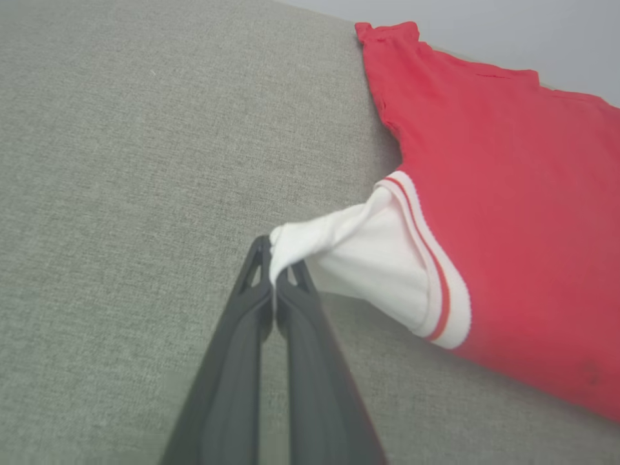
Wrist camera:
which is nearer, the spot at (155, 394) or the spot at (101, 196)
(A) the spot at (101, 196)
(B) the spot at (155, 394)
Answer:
(B)
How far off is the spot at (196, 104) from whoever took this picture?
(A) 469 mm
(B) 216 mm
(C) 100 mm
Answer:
(B)
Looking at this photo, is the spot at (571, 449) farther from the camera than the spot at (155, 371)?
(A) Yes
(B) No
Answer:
(A)
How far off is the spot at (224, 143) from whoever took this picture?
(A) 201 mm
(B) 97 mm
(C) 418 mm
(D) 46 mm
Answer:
(A)
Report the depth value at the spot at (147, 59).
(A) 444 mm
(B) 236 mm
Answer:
(B)
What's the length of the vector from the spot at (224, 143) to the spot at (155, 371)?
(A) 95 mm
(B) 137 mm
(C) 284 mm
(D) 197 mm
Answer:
(B)
